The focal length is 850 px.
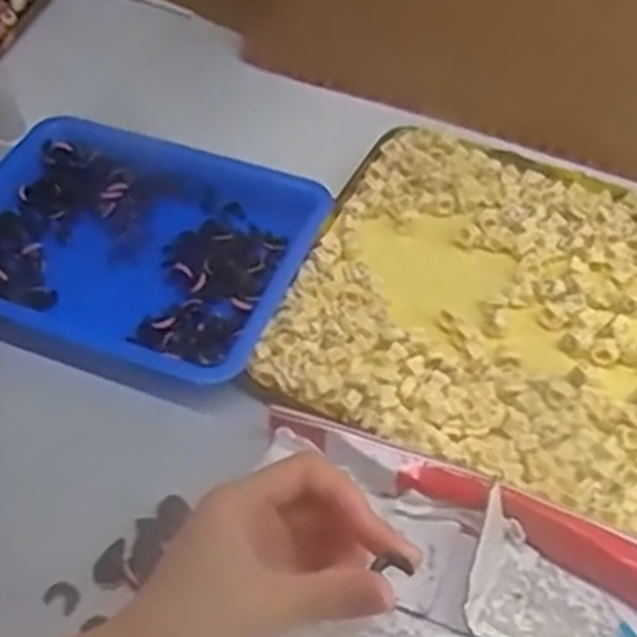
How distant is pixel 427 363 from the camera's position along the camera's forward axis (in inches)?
18.60

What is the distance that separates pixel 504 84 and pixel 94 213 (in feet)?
0.969

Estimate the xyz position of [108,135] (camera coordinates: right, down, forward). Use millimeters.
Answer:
(-144, -125, 575)

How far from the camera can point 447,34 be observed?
606mm

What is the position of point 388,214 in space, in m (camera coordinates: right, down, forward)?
(0.044, -0.066, 0.553)

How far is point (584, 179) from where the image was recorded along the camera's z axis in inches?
22.25

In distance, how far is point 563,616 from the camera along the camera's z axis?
0.394 m

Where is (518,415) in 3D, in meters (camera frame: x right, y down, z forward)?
(0.104, 0.051, 0.455)

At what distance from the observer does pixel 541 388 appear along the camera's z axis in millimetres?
466

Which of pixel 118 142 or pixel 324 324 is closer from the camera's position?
pixel 324 324

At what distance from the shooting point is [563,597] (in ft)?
1.313

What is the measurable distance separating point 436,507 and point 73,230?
28.7 cm

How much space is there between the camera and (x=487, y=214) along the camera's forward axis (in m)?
0.549

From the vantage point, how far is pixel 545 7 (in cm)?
56.9

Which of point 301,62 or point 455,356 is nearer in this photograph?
point 455,356

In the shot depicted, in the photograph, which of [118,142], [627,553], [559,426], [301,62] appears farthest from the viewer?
[301,62]

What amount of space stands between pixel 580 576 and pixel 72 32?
1.832ft

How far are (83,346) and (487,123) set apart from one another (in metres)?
0.337

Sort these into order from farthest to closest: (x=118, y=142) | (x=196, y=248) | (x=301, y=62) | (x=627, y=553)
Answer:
(x=301, y=62), (x=118, y=142), (x=196, y=248), (x=627, y=553)

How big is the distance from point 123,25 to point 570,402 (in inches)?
18.65

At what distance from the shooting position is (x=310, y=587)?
0.309 meters

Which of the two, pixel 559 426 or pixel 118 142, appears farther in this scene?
pixel 118 142

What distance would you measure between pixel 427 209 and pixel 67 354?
0.245m
